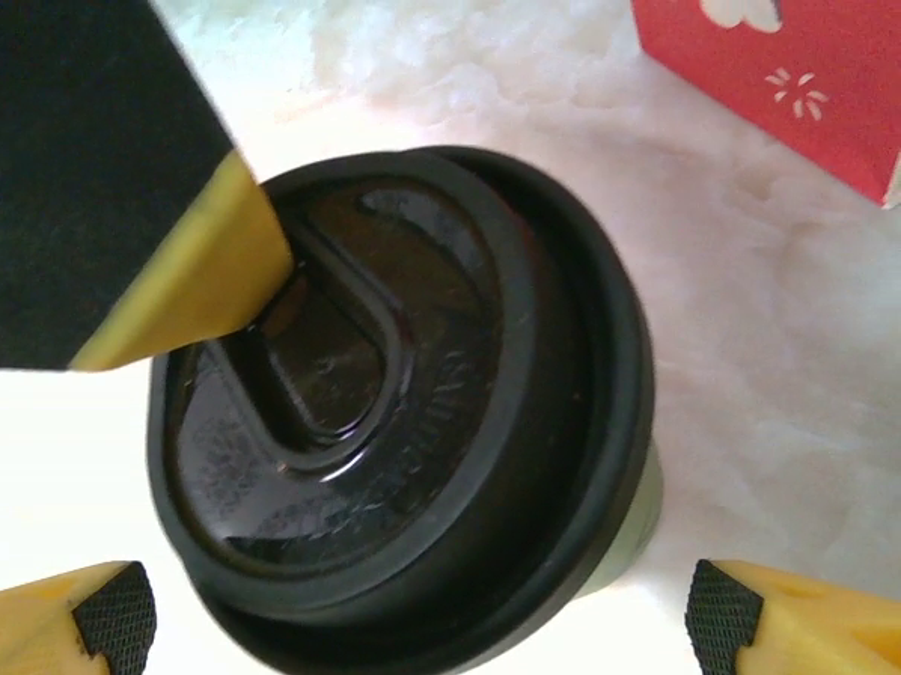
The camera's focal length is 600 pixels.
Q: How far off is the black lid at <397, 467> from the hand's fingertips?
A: 0.025m, roughly.
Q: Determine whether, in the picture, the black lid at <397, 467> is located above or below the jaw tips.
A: The black lid at <397, 467> appears above the jaw tips in the picture.
